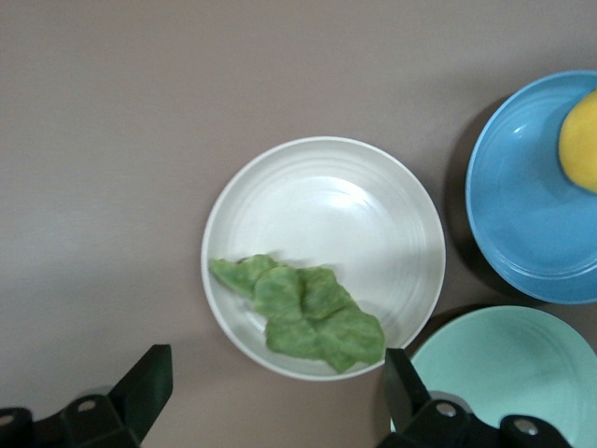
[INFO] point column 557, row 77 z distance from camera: 29.9 centimetres
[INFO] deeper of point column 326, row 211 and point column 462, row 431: point column 326, row 211
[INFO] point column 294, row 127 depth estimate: 30.8 centimetres
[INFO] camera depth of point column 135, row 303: 30.5 centimetres
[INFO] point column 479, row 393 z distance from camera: 32.8 centimetres
